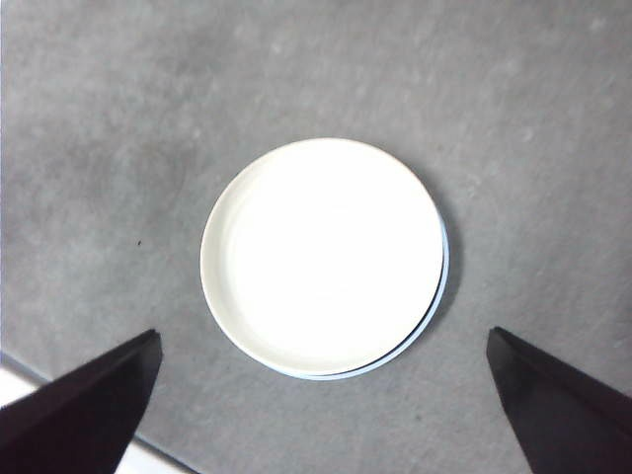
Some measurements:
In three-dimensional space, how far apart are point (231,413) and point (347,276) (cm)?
14.8 centimeters

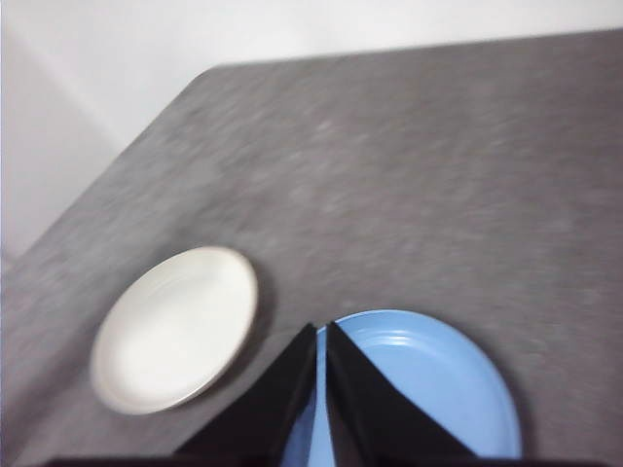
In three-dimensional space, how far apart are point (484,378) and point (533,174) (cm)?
23.7 centimeters

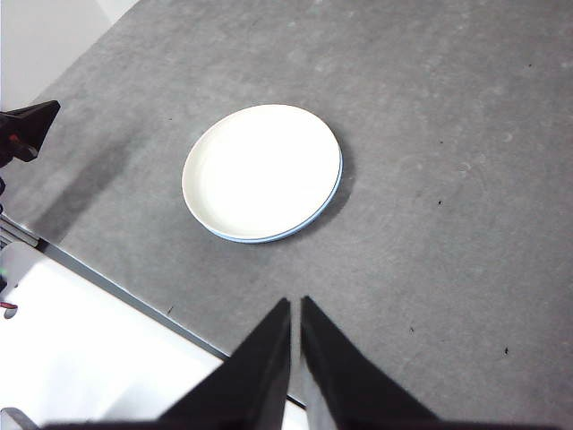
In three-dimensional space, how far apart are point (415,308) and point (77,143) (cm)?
58.7 centimeters

